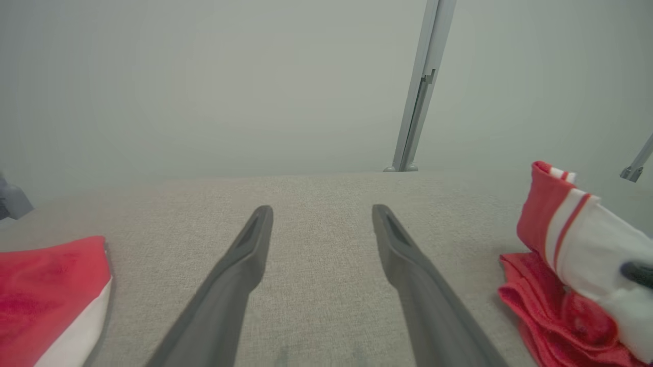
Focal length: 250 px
The range from the camera to point (x=133, y=159) is 56.8cm.
A straight line from point (x=133, y=159) to point (x=504, y=111) would be 98.3cm long.
From where the picture was taken, point (x=504, y=111) is about 70.0cm away.
